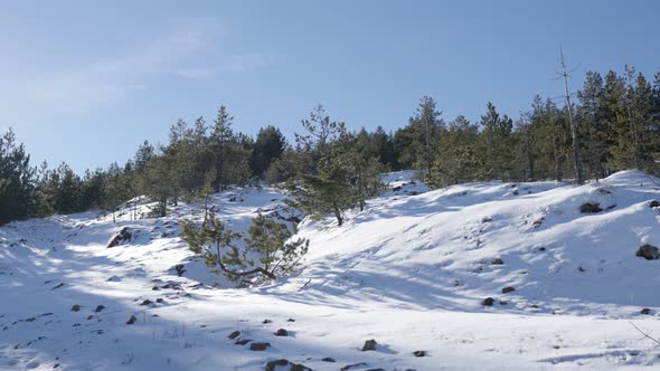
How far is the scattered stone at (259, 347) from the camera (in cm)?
666.6
